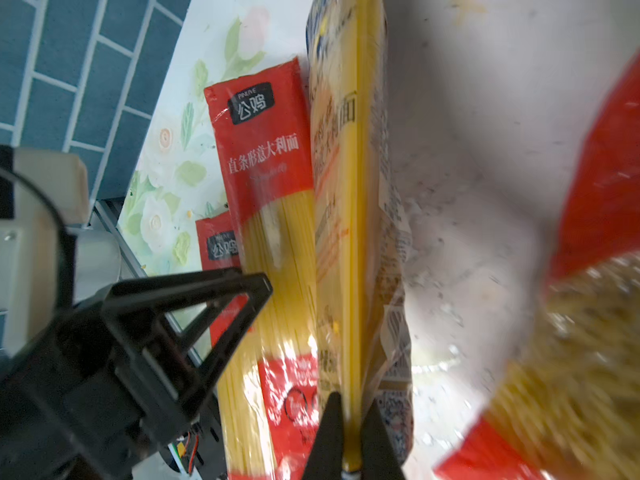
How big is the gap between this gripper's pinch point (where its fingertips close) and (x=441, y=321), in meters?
0.11

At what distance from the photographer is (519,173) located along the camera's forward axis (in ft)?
0.50

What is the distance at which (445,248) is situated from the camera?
175 mm

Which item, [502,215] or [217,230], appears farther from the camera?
[217,230]

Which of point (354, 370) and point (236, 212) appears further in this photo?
point (236, 212)

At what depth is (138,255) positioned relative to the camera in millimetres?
383

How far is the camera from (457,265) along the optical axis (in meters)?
0.17

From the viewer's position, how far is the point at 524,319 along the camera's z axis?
15.0 centimetres

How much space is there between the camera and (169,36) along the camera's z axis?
0.38m

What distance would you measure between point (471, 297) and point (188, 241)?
0.966ft

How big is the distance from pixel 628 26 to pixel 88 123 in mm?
519

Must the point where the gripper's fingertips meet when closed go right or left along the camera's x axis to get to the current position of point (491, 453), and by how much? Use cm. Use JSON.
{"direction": "right", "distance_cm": 6.7}

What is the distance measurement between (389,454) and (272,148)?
0.19 metres

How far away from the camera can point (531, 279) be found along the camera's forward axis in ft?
0.49

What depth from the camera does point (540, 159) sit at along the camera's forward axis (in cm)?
14.7

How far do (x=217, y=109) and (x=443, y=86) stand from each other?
17.0 centimetres

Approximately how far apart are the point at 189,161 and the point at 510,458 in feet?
1.17

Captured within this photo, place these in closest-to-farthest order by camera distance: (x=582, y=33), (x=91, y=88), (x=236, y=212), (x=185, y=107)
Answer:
(x=582, y=33)
(x=236, y=212)
(x=185, y=107)
(x=91, y=88)

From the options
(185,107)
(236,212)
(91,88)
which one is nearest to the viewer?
(236,212)

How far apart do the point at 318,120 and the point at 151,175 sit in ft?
1.02

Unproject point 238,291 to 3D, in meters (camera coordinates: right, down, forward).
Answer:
(-0.051, 0.032, 0.178)

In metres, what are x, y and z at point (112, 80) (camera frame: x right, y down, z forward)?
(-0.255, -0.185, 0.374)

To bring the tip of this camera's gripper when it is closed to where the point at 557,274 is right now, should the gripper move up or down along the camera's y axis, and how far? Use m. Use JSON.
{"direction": "up", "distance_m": 0.038}

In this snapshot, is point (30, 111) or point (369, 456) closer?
point (369, 456)

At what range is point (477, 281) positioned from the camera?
164 millimetres

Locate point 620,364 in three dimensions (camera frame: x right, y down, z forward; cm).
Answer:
(11.8, 4.5, 9.3)

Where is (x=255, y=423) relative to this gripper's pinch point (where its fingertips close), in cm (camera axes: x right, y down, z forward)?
(-5.8, 7.9, 11.8)
